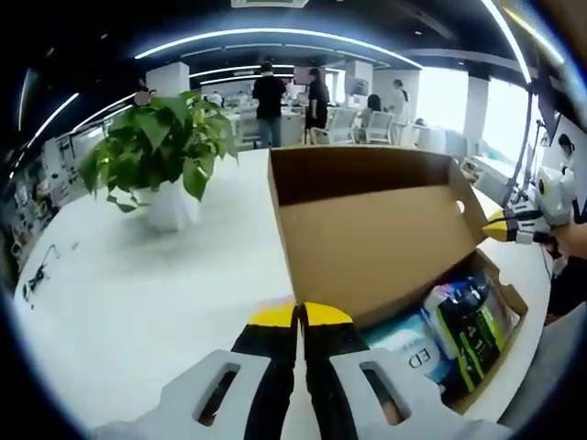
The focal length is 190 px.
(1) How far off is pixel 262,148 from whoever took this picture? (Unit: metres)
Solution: 2.669 m
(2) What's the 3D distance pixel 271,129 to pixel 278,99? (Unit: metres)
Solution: 0.450 m
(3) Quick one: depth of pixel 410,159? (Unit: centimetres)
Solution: 22.3 cm
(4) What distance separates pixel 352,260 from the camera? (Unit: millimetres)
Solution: 182 mm
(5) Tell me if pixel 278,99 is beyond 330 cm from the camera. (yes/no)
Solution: no
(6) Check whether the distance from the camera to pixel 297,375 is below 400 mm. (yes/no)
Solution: yes
